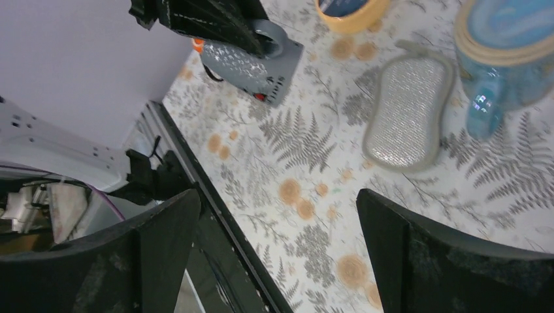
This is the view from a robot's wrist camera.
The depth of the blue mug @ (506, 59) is 0.215 metres.
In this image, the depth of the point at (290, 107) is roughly 0.478 metres.
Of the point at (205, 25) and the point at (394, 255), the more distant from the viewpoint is the point at (205, 25).
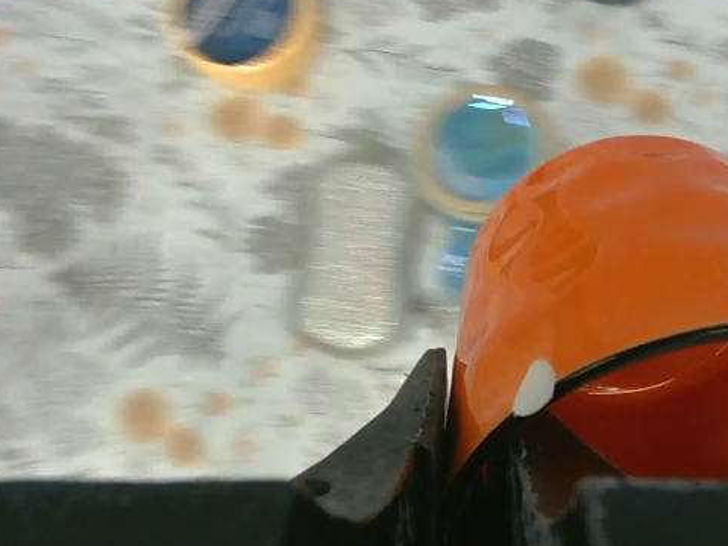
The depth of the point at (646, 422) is 0.155 metres.
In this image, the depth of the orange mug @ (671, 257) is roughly 0.097 metres.
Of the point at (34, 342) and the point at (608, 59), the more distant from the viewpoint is the point at (34, 342).
